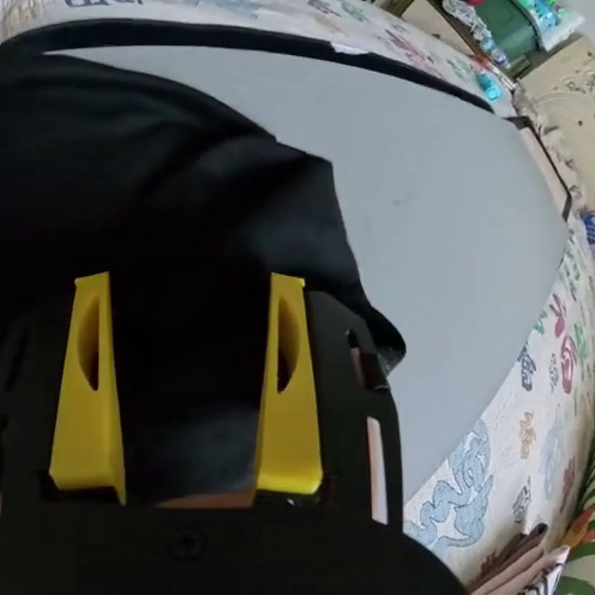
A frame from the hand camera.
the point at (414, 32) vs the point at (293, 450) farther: the point at (414, 32)
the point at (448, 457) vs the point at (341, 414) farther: the point at (448, 457)
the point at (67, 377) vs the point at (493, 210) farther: the point at (493, 210)
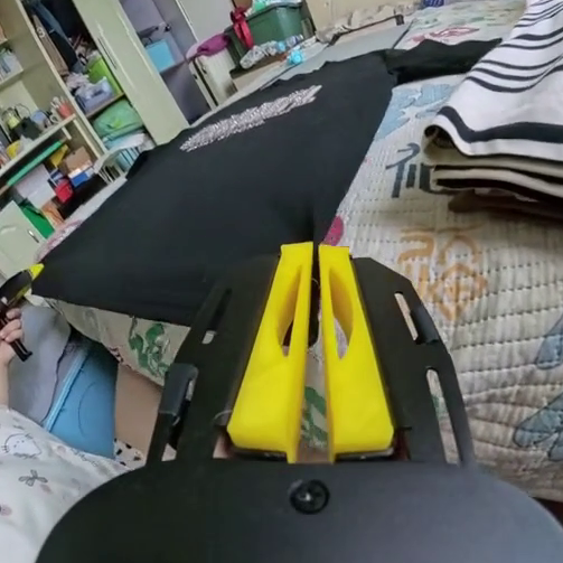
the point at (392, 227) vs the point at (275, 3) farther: the point at (275, 3)
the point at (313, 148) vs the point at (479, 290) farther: the point at (313, 148)
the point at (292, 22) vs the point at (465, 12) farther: the point at (292, 22)
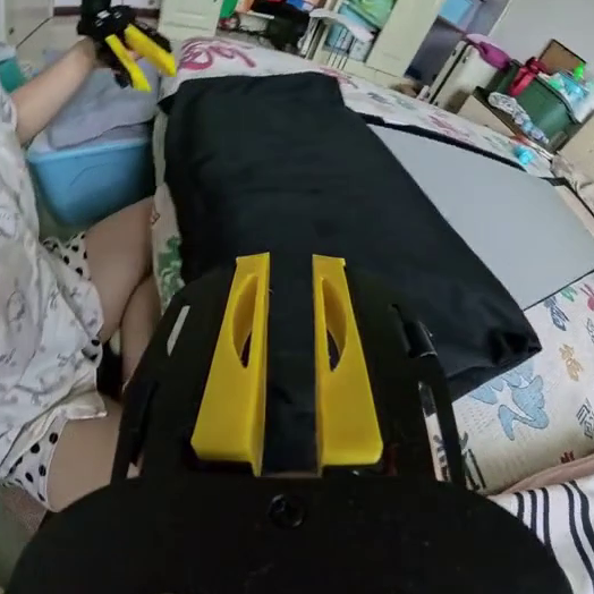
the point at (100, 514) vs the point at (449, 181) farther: the point at (449, 181)
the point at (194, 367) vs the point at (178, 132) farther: the point at (178, 132)
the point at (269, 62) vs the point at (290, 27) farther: the point at (290, 27)
